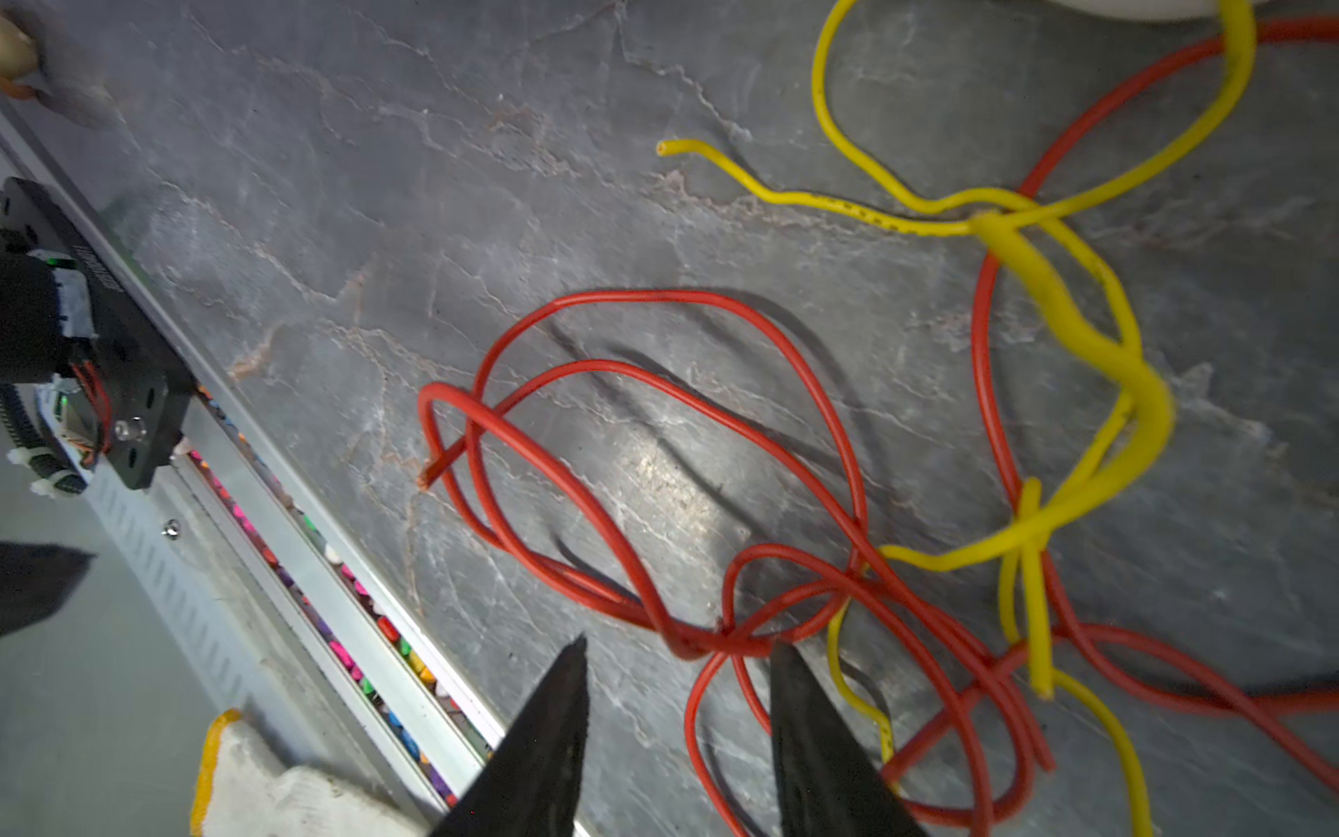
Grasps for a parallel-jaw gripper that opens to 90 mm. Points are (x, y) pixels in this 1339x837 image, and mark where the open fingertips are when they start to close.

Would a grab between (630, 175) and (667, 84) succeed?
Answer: No

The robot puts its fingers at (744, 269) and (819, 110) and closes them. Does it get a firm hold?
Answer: No

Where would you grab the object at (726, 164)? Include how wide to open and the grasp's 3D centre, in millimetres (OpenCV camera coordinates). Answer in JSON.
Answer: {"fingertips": [[699, 213], [752, 119]], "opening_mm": 25, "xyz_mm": [13, -59, 126]}

